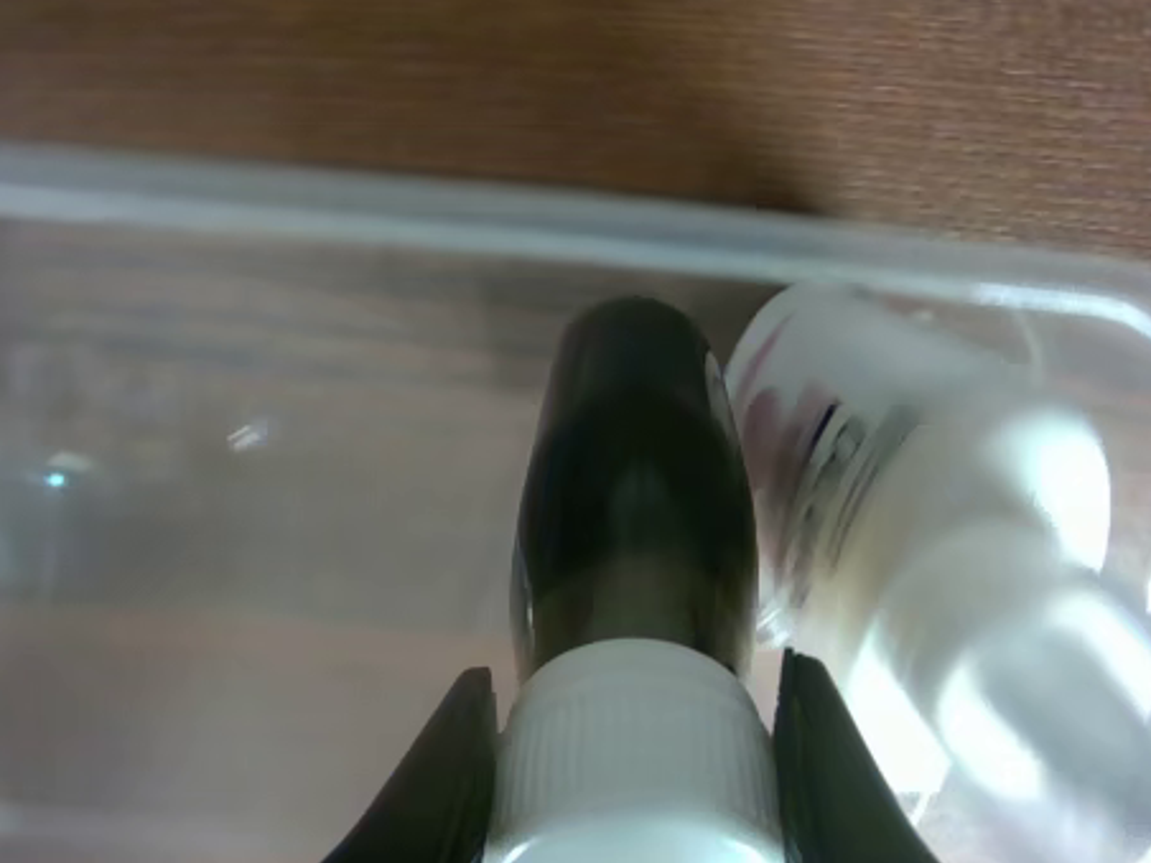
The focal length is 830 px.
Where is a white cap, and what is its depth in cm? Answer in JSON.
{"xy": [635, 759], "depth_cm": 7.0}
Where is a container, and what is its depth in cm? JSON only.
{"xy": [212, 352], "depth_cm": 20.3}
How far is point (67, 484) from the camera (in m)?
0.21
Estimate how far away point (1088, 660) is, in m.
0.09
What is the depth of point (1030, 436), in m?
0.11
